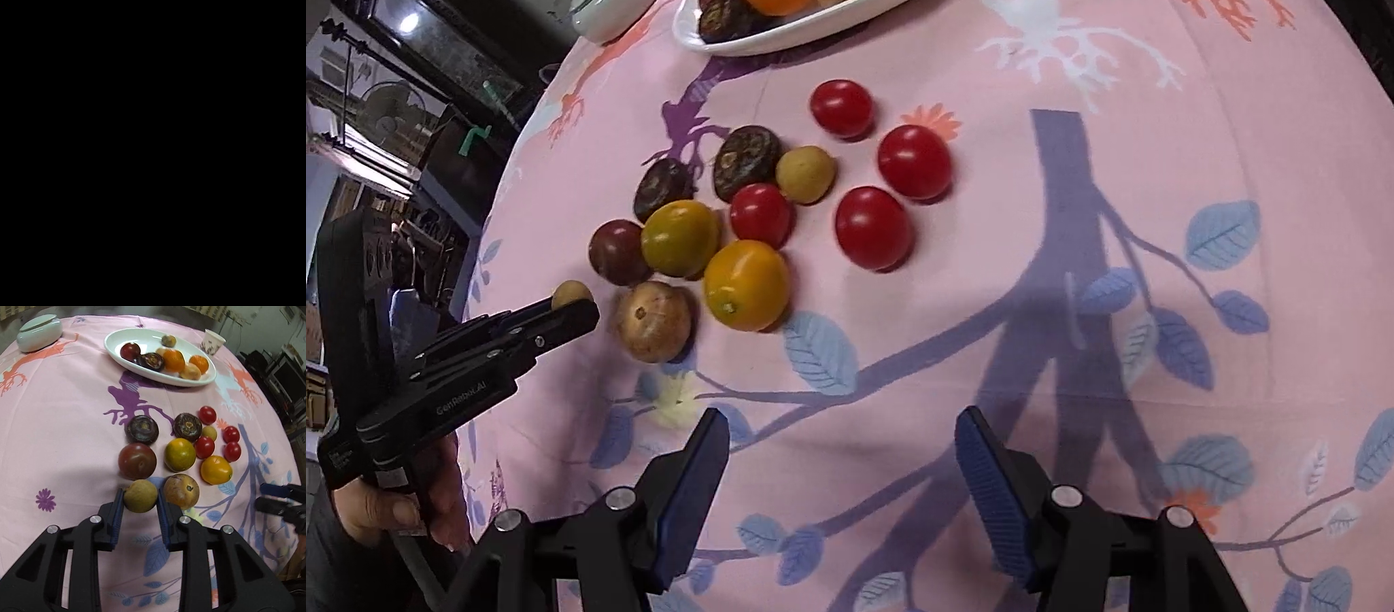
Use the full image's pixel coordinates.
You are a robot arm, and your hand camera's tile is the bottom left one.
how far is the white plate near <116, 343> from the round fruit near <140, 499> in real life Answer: I get 32.5 cm.
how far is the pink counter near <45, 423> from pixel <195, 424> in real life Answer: I get 21.0 cm.
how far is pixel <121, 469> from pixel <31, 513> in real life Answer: I get 12.0 cm.
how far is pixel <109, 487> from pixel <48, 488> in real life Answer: I get 7.2 cm.
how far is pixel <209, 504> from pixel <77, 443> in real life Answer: I get 19.0 cm.
